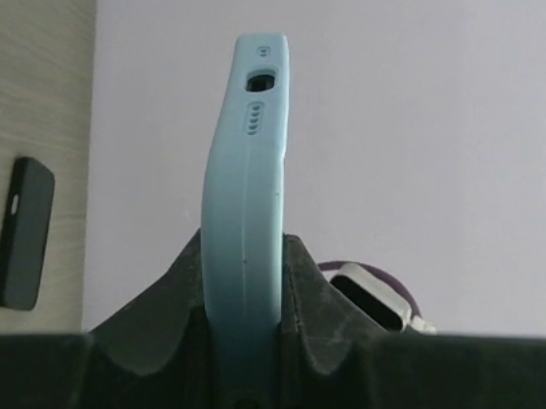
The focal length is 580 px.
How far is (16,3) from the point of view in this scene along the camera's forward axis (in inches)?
21.90

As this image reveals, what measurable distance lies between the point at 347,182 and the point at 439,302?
0.200 meters

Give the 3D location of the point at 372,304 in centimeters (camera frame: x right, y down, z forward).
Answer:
(4.8, 4.8, 28.5)

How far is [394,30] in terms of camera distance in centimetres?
78.2

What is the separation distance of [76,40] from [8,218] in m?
0.270

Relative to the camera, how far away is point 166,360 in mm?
65

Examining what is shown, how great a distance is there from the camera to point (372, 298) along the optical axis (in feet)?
0.937

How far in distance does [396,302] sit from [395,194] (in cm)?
50.4

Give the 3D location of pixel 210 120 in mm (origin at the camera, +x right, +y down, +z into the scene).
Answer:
(-87, -116, 793)

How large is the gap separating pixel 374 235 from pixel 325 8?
31.9 cm

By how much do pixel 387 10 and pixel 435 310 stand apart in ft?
1.350

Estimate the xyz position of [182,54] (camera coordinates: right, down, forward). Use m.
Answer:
(-0.127, -0.211, 0.794)

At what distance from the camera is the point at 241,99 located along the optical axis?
10.6cm

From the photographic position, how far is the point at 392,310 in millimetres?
285

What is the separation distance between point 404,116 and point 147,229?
383 millimetres

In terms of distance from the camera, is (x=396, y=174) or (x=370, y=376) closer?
(x=370, y=376)

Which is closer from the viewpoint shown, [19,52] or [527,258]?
[19,52]

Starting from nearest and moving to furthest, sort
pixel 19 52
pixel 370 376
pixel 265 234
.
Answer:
pixel 370 376
pixel 265 234
pixel 19 52

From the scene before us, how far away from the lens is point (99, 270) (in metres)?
0.797

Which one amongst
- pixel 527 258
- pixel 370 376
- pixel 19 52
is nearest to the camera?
pixel 370 376

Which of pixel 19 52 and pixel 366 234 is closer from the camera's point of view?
pixel 19 52

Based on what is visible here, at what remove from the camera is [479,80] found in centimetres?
77.8

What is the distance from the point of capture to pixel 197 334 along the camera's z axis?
0.277 feet
